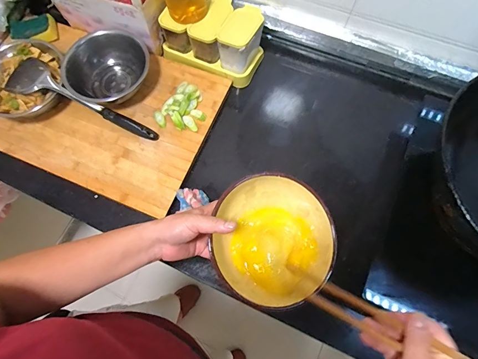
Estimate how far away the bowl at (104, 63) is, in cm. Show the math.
Edge pixels: (60, 67), (149, 67)
Real span ≈ 18.9 cm
Apparent span = 149 - 60 = 89 px
Focal length ≈ 320 px
Distance from the camera = focal length · real span / apparent span = 320 · 18.9 / 89 = 68.0 cm
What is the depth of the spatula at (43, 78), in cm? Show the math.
Edge pixels: (5, 83), (159, 135)
Real span ≈ 32.9 cm
Apparent span = √((159 - 5)² + (135 - 83)²) = 163 px
Distance from the camera = focal length · real span / apparent span = 320 · 32.9 / 163 = 64.6 cm
